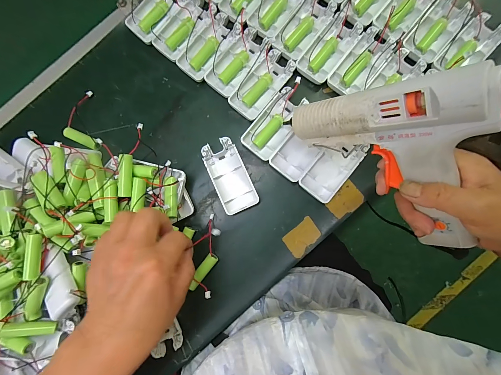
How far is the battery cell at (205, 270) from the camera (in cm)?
31.6
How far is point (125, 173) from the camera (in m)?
0.281
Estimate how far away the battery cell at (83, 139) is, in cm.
34.0
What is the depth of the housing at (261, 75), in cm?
32.6
